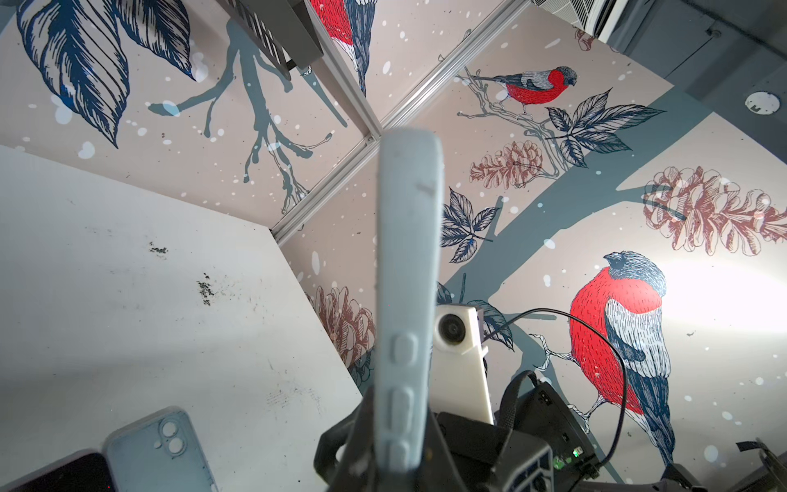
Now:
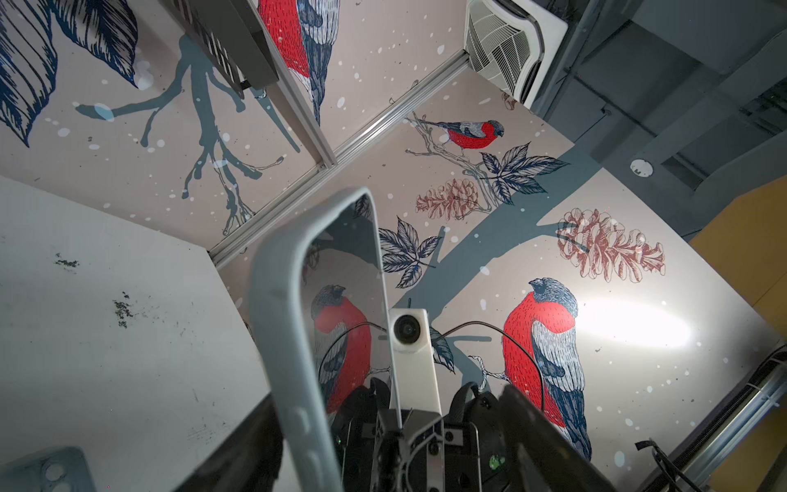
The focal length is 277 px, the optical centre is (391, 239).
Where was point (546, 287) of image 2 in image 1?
[625, 262]
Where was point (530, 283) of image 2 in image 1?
[605, 257]
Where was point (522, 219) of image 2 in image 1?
[598, 184]
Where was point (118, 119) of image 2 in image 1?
[183, 113]
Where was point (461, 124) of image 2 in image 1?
[523, 76]
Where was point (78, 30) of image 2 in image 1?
[140, 31]
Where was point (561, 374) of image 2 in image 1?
[640, 358]
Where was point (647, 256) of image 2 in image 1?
[770, 223]
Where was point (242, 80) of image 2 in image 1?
[288, 60]
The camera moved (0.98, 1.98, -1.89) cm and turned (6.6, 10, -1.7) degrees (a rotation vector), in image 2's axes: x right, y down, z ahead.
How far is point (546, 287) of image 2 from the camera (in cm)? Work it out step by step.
Same point in image 1: (625, 262)
Lens distortion: small
Corrected for the turn = (625, 262) rotated by (-6.6, -10, 1.7) degrees = (554, 296)
Parallax in y = 296 - 287 = 9 px, too small to triangulate
Depth ≈ 65.5 cm
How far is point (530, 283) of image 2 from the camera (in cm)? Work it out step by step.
Same point in image 1: (605, 257)
Lens distortion: small
Corrected for the turn = (605, 257) rotated by (-6.6, -10, 1.7) degrees = (538, 291)
Parallax in x = 538 - 530 = 8 px, too small to triangulate
Depth ≈ 66.2 cm
